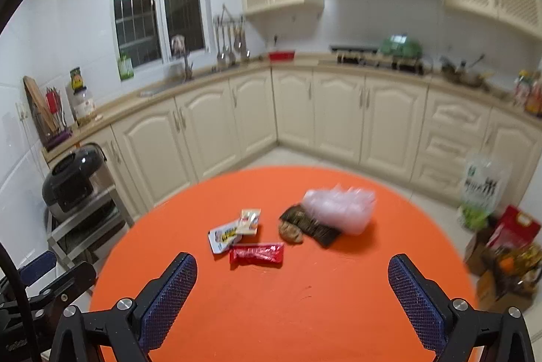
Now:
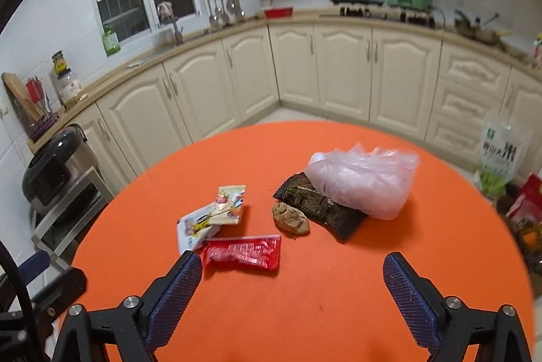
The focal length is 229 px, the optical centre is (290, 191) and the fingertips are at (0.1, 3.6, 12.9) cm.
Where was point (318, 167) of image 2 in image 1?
[310, 199]
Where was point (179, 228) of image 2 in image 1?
[210, 236]
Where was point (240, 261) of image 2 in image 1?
[257, 257]
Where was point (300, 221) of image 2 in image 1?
[297, 234]
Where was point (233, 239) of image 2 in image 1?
[251, 245]
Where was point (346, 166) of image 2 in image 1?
[328, 199]
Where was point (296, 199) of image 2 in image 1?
[295, 219]
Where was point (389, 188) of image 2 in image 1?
[355, 213]
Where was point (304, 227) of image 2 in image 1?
[299, 238]
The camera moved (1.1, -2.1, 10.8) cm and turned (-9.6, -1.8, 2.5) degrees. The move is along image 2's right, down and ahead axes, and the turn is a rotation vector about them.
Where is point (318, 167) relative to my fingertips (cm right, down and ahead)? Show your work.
Same point in image 1: (310, 199)
Lens distortion: small
Corrected for the turn = (310, 199) rotated by (9.6, 1.8, -2.5) degrees = (317, 159)
Parallax in y = 159 - 167 = -8 px, too small to triangulate
Depth ≈ 20.2 cm
Right of the camera = (x - centre x) × depth / focal length = (318 - 290) × 20.2 / 229 = 2.5 cm
Down from the camera = (y - centre y) × depth / focal length = (167 - 191) × 20.2 / 229 = -2.1 cm
From the fingertips = (right, down, depth) - fingertips = (2.5, -2.1, 20.2) - (0.1, 3.6, 12.9) = (2.4, -5.7, 7.3) cm
Would the fingertips close on that exact spot? no
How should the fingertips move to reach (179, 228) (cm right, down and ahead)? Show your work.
Same point in image 1: (210, 236)
Lens distortion: too large to triangulate
Depth ≈ 21.7 cm
Right of the camera ≈ -11.7 cm
Down from the camera ≈ 3.8 cm
From the fingertips = (right, down, depth) - fingertips = (-11.7, 3.8, 21.7) - (0.1, 3.6, 12.9) = (-11.8, 0.2, 8.8) cm
Would the fingertips close on that exact spot? no
